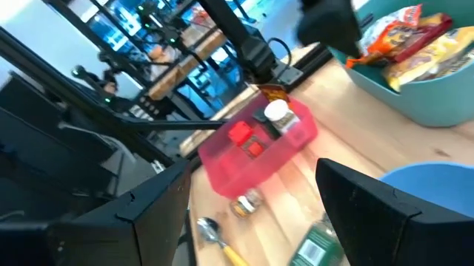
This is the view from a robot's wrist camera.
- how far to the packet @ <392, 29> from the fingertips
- 0.435 m
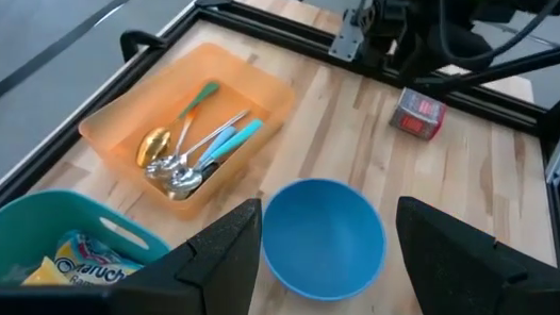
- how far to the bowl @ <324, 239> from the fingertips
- 0.366 m
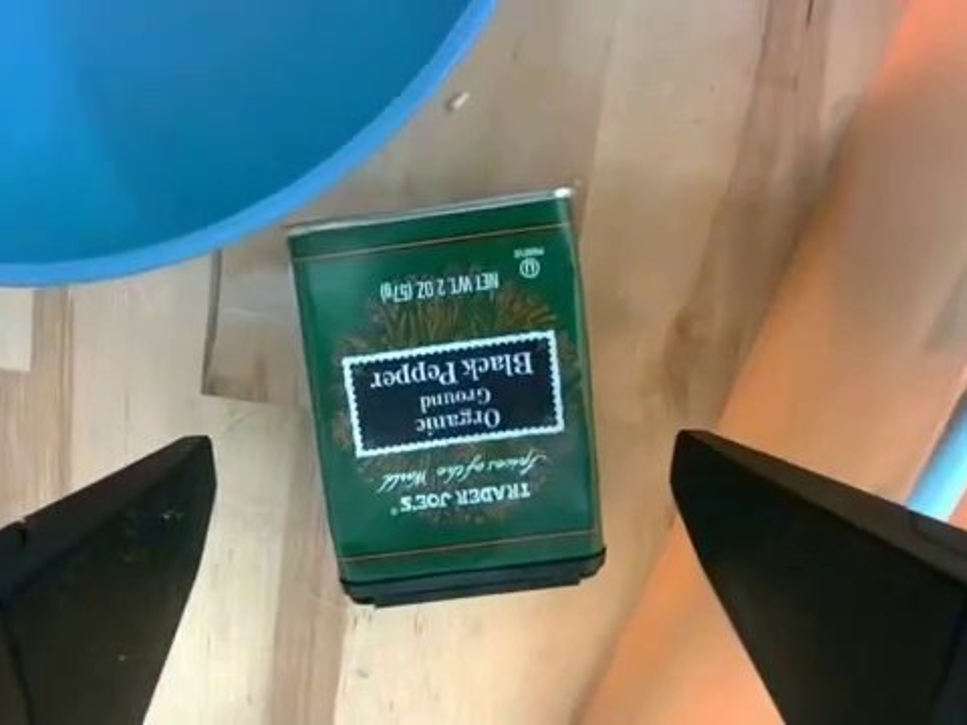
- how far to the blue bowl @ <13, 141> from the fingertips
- 0.114 m
